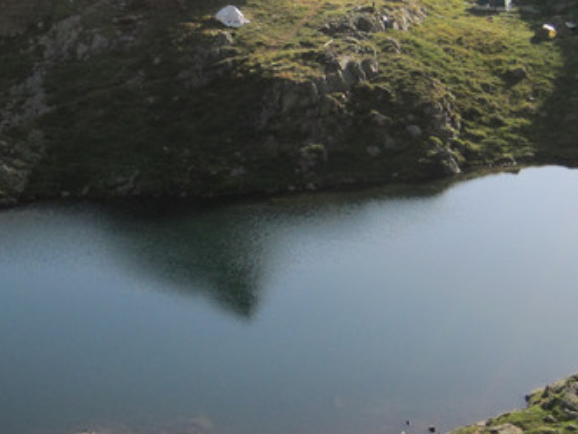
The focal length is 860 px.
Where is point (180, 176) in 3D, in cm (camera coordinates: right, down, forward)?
(-956, -357, 7447)

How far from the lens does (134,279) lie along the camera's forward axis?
60.6m

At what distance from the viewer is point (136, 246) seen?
64960 millimetres

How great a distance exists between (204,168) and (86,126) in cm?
1252

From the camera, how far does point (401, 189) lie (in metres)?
74.5

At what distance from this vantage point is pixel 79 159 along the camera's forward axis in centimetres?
7576

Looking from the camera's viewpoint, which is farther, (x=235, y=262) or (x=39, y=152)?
(x=39, y=152)

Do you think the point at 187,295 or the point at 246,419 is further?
the point at 187,295

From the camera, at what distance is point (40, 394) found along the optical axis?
1905 inches

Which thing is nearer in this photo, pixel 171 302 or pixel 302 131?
pixel 171 302

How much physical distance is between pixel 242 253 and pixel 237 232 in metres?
3.47

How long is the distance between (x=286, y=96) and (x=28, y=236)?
2640 centimetres

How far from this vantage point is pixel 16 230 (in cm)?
6753

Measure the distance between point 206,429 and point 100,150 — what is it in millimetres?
37006

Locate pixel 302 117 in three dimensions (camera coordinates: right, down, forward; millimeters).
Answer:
(1134, -9127, 77687)

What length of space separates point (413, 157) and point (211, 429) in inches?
1506

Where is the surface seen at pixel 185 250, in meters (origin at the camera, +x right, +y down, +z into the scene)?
(-7.78, 2.35, 64.23)

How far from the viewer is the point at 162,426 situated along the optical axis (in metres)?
46.3

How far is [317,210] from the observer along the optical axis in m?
70.6

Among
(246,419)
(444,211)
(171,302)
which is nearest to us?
(246,419)

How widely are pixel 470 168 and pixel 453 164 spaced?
215cm

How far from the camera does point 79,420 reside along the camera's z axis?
46465mm

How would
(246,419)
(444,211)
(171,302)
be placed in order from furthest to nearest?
(444,211) > (171,302) > (246,419)
